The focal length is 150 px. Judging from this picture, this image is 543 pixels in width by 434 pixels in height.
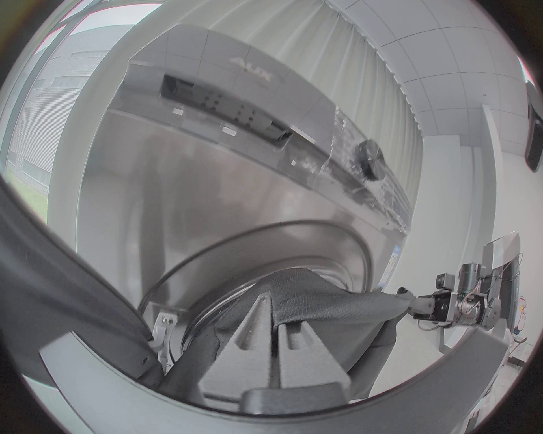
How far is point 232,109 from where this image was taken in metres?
0.102

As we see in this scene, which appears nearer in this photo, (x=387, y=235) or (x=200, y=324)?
(x=200, y=324)

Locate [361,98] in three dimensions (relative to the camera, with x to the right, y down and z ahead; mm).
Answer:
(706, -920, 832)

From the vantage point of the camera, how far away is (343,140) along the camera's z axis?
15.1cm

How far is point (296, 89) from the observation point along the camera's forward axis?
4.71 inches

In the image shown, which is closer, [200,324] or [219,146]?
[219,146]

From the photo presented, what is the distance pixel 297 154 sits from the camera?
132 millimetres

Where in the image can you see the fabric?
(316, 299)

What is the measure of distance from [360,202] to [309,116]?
0.431ft

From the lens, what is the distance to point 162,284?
0.377 ft

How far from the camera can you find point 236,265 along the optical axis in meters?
0.145

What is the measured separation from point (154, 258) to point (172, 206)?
0.052 meters

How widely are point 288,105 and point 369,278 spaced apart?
34.2 cm

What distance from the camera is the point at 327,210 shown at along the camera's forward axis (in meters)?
0.165

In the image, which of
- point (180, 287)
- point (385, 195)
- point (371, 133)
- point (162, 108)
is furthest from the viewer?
point (371, 133)

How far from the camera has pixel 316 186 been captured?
150 mm

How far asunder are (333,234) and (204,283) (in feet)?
0.549

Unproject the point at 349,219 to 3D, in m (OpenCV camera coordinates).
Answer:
(0.106, 0.004, 0.184)
